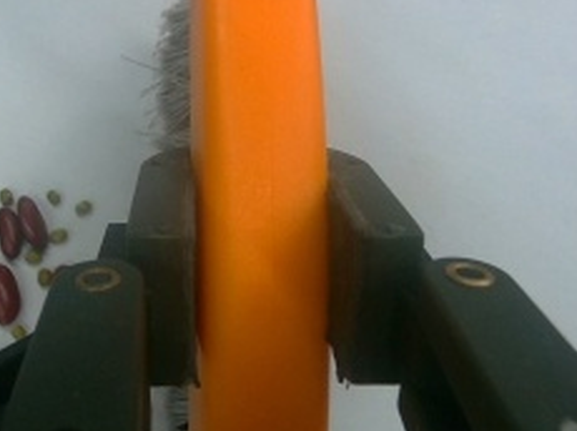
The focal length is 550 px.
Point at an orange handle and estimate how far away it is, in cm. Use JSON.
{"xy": [259, 399], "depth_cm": 8.2}
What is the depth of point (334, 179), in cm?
9.0
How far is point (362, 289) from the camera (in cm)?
7.6
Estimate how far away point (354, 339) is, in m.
0.079
